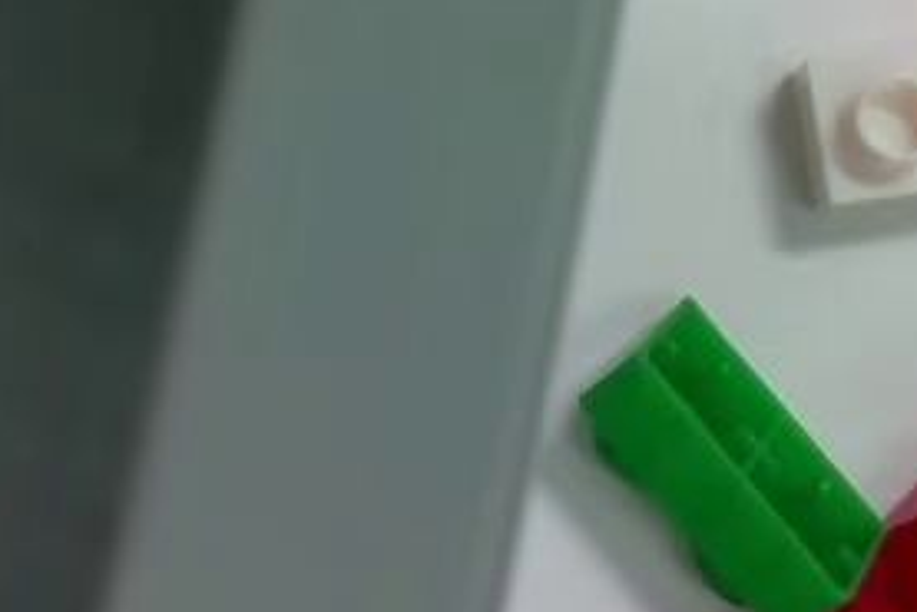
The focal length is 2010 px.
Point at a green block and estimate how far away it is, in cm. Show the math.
Position in the image: (686, 421)
Edges: (630, 356), (839, 604)
Apparent size = √((839 − 630)² + (604 − 356)²) = 324 px
Actual size ≈ 3.2 cm
Distance from the camera = focal length × actual size ÷ apparent size = 2010 × 3.2 ÷ 324 = 19.9 cm
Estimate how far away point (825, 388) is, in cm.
21.4
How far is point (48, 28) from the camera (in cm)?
21.1
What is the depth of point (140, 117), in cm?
21.0
